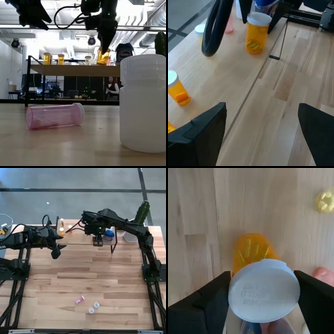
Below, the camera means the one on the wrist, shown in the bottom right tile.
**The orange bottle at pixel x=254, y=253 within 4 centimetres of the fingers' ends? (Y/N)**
Y

